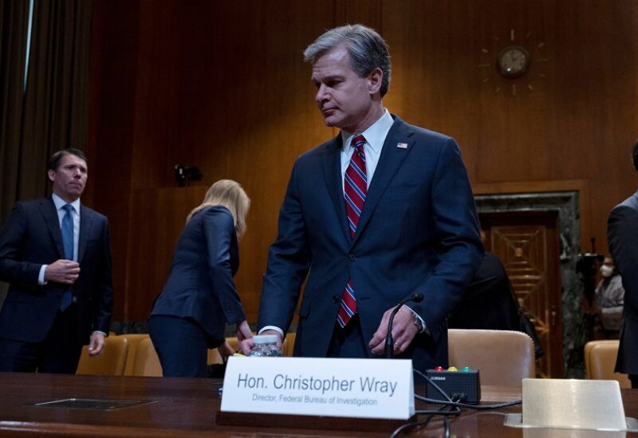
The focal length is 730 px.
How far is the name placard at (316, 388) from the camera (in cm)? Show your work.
Edge pixels: (223, 387), (413, 389)
True size ≈ 24.5 cm
Size in the image = √((413 - 223)² + (389 - 387)²) = 190 px
Depth = focal length · true size / size in the image = 730 · 24.5 / 190 = 94.1 cm
